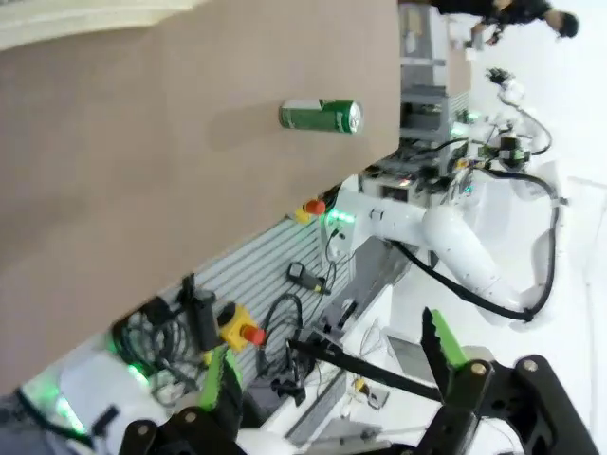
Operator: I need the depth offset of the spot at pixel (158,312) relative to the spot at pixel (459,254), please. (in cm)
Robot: -20.5
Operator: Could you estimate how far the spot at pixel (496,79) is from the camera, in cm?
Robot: 215.4
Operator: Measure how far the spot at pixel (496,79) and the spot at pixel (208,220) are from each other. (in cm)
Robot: 259.0
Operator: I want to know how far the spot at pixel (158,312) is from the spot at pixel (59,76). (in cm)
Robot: 42.8
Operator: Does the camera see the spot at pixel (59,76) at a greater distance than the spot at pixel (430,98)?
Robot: no
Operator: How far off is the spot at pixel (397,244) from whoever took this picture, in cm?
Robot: 95.9
